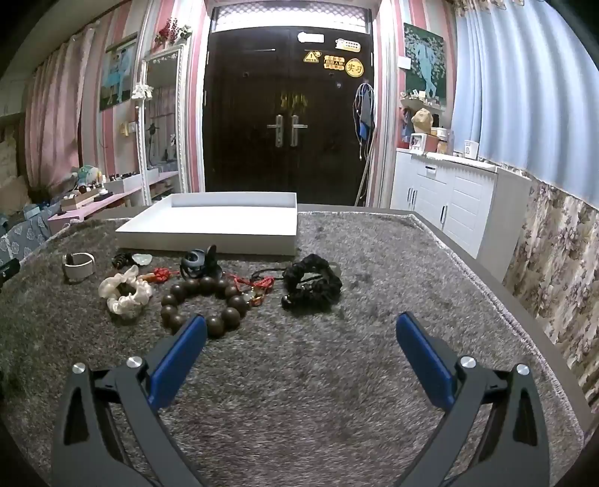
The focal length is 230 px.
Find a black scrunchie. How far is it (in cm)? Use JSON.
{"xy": [317, 295], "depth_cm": 24.7}
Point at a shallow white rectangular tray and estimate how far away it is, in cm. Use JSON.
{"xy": [258, 224], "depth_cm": 44.6}
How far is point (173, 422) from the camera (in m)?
0.111
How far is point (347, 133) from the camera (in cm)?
175.3
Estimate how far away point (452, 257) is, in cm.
34.9
